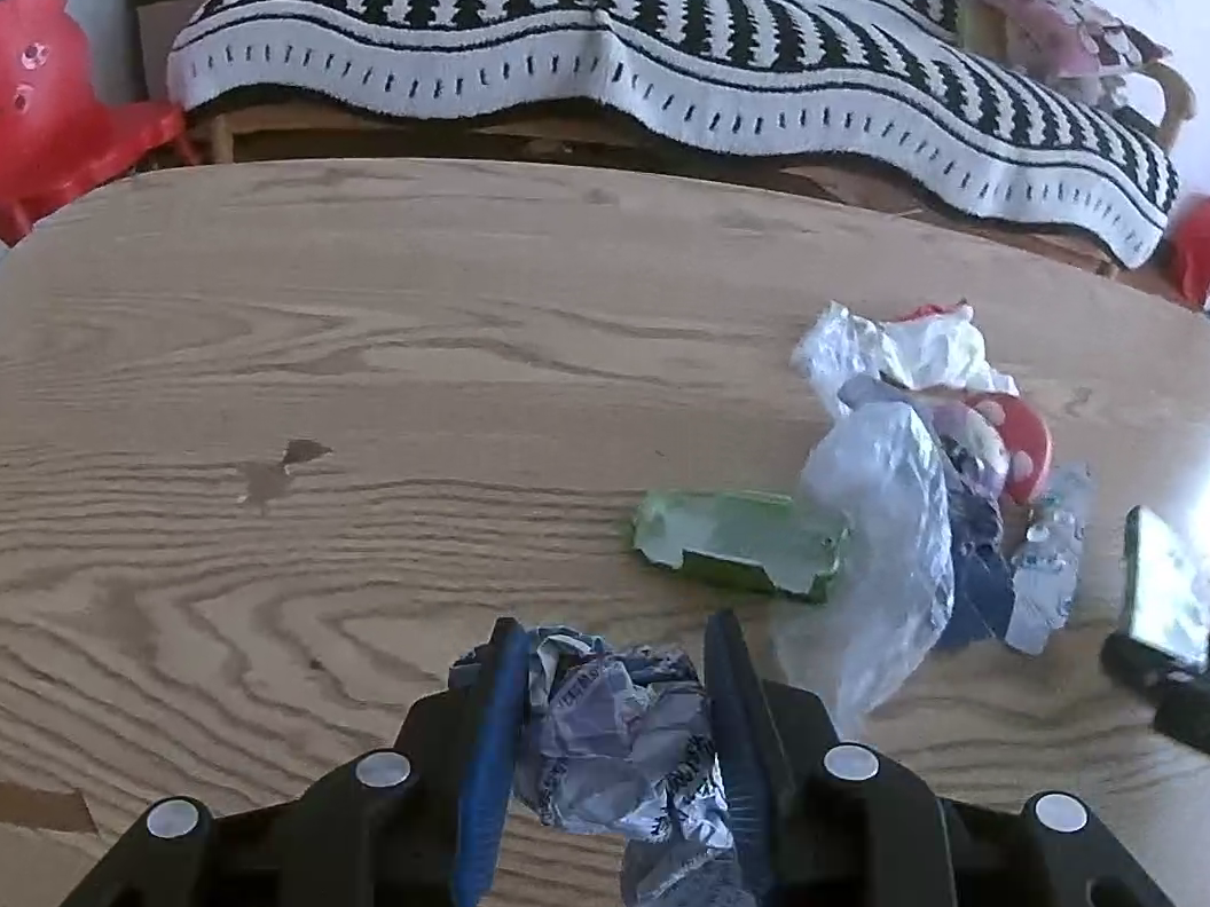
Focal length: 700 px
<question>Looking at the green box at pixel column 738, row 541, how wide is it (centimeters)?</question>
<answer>3.6 centimeters</answer>
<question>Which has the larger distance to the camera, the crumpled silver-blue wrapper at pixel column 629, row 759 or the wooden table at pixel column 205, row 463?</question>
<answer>the wooden table</answer>
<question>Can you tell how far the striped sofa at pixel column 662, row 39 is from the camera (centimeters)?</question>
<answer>80.4 centimeters</answer>
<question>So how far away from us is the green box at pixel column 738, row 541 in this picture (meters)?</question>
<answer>0.244 meters</answer>
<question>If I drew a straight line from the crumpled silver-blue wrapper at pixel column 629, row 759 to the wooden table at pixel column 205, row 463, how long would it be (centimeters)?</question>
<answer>24.0 centimeters</answer>
